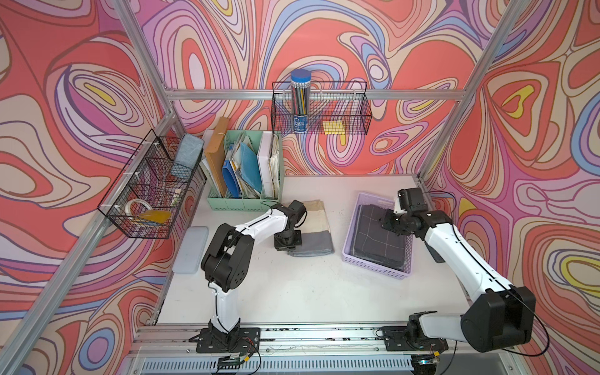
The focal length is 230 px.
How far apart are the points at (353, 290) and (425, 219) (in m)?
0.431
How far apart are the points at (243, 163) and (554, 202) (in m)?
0.975
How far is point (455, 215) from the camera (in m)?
1.005
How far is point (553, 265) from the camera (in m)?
0.613
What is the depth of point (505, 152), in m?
0.748
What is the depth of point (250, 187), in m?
1.000
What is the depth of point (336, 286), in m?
0.865
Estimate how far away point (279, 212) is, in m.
0.682
